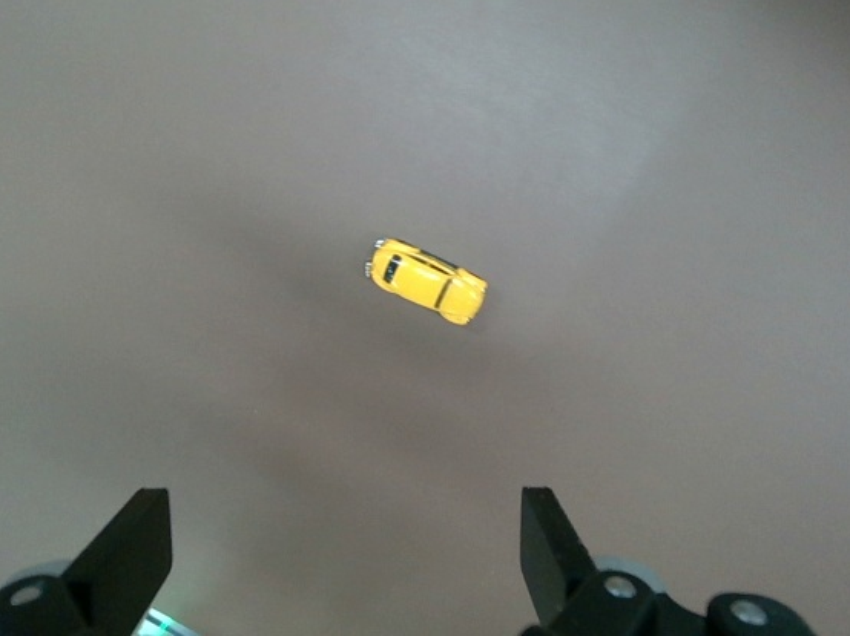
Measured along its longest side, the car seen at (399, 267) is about 0.106 metres.
